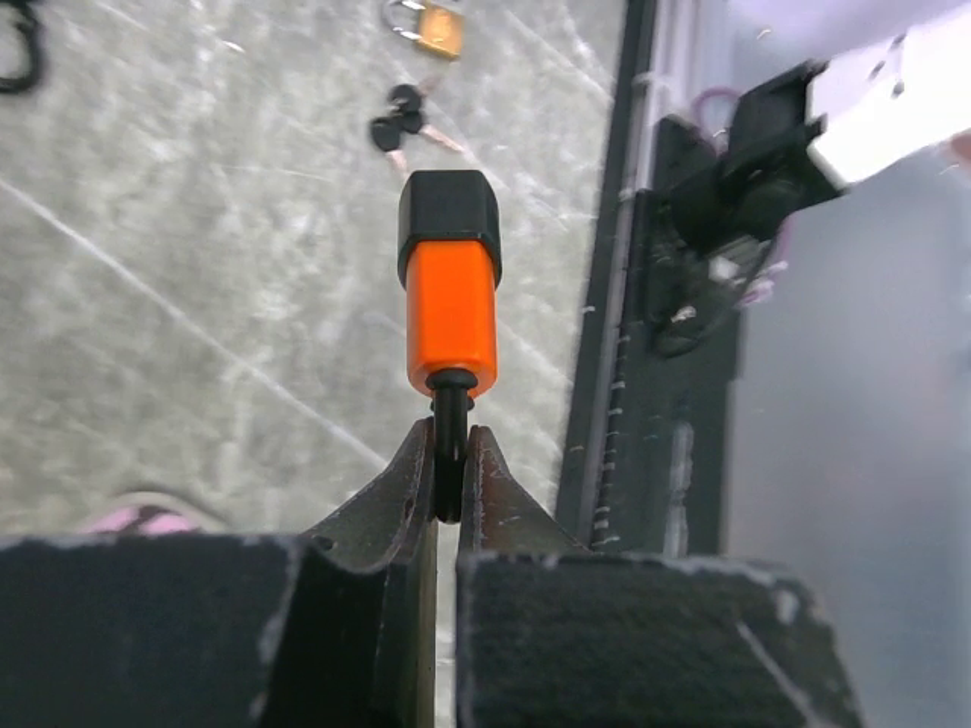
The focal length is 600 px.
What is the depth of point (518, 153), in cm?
45.0
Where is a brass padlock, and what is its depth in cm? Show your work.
Location: (436, 31)
Edges: (392, 29), (461, 29)
Span in the image = 461 − 392 = 69 px
True span ≈ 5.2 cm
Depth = focal length × true span ÷ span in the image = 600 × 5.2 ÷ 69 = 45.2 cm
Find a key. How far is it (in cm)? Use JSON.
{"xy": [413, 122], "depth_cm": 41.1}
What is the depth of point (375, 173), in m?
0.395
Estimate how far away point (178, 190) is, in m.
0.339
